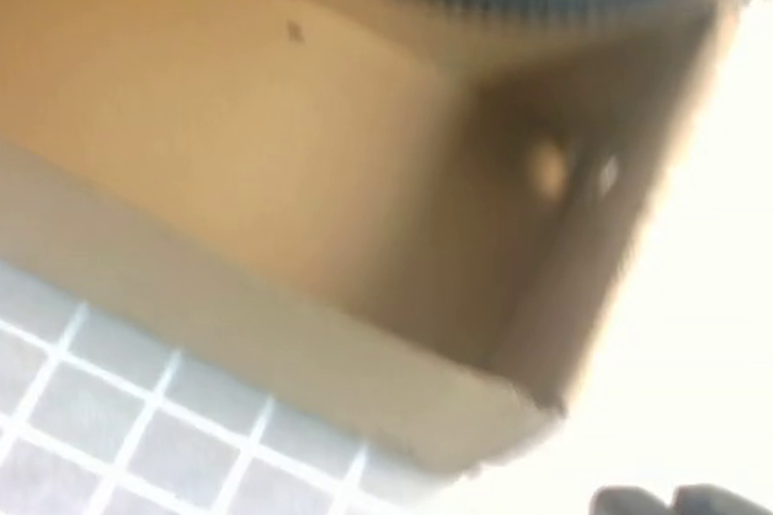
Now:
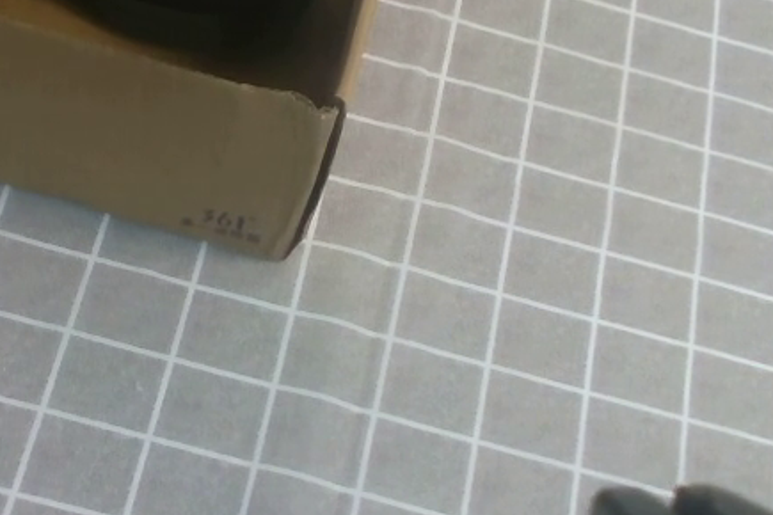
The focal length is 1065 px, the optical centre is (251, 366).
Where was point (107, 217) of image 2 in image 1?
[271, 401]
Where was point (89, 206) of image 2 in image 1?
[256, 388]
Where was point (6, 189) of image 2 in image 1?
[176, 354]
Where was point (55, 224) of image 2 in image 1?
[220, 400]
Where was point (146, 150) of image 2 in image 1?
[337, 375]
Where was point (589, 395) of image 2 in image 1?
out of view
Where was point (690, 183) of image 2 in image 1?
out of view
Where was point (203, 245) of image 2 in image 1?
[364, 442]
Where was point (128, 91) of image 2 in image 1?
[339, 339]
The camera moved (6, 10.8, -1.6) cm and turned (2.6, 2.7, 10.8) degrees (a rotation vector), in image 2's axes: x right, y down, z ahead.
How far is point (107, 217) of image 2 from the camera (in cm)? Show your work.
Same point in image 1: (271, 401)
Lens distortion: small
Without the rotation = (271, 401) rotated by (-2.6, -2.7, -10.8) degrees = (232, 450)
Parallax in y = 450 - 217 = 233 px
Pixels from centre = 450 - 366 = 84 px
Depth = (focal length · move down - pixels from centre · move ahead) / parallax = (1065 · 10.8 - 84 · (-1.6)) / 233 = (11502 - (-134.4)) / 233 = 11636.4 / 233 = 49.9 cm
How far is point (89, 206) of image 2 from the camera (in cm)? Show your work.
Same point in image 1: (256, 388)
Lens distortion: small
Without the rotation = (256, 388) rotated by (-2.6, -2.7, -10.8) degrees = (215, 440)
Parallax in y = 440 - 206 = 234 px
Pixels from centre = 440 - 366 = 74 px
Depth = (focal length · move down - pixels from centre · move ahead) / parallax = (1065 · 10.8 - 74 · (-1.6)) / 234 = (11502 - (-118.4)) / 234 = 11620.4 / 234 = 49.7 cm
